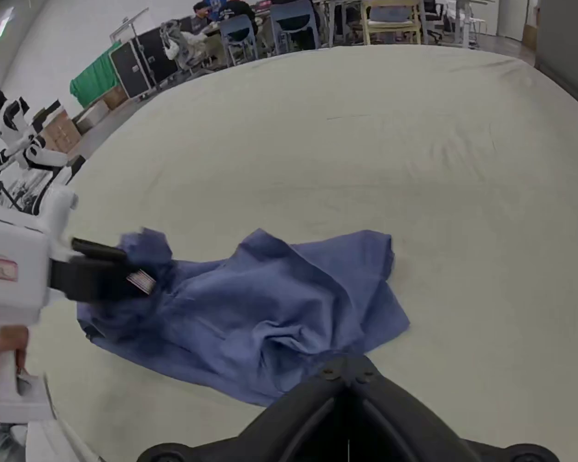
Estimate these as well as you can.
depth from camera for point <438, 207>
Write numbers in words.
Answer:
Twenty-nine centimetres.
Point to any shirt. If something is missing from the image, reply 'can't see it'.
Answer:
<263, 312>
